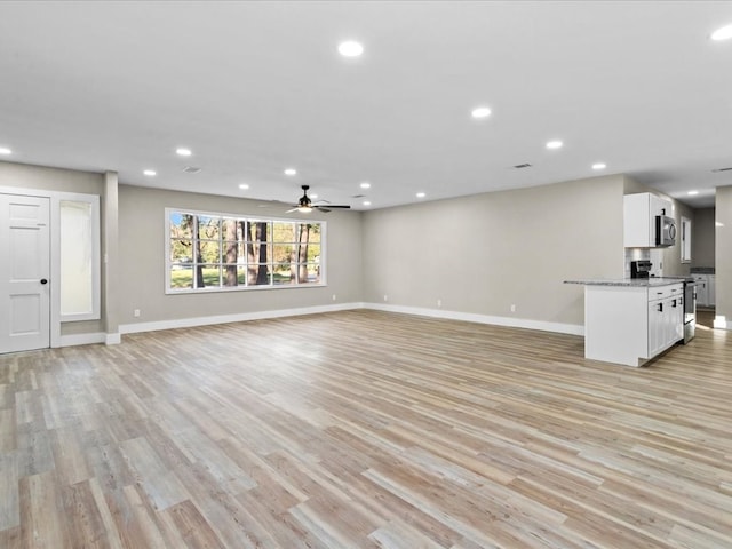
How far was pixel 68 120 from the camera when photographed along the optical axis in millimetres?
3914

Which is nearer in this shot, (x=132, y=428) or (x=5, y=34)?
(x=5, y=34)

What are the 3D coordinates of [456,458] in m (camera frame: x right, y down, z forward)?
(0.58, 1.17, 2.51)

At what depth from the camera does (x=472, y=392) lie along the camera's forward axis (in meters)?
3.78

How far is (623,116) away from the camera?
3801mm

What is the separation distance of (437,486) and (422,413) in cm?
107

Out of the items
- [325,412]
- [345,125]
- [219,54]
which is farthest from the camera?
[345,125]

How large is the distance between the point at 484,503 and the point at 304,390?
2.20 metres

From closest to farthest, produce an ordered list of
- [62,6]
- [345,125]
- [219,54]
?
1. [62,6]
2. [219,54]
3. [345,125]

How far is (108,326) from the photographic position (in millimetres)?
6184

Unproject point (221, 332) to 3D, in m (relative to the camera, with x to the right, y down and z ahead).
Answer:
(-2.66, 1.06, 7.24)

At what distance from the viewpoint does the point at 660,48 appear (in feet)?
8.52

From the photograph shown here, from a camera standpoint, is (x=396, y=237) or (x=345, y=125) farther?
(x=396, y=237)

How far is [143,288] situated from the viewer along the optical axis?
7324 mm

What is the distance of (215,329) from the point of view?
7.51m

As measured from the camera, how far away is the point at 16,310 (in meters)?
5.64

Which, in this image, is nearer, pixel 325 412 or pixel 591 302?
pixel 325 412

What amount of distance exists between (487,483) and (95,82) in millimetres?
3971

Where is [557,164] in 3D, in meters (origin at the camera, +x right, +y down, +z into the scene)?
(2.78, -1.60, 5.70)

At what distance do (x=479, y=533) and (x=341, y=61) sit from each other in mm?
2927

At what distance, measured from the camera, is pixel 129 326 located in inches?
282

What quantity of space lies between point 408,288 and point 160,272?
5486 mm

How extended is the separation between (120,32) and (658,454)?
4.31 m
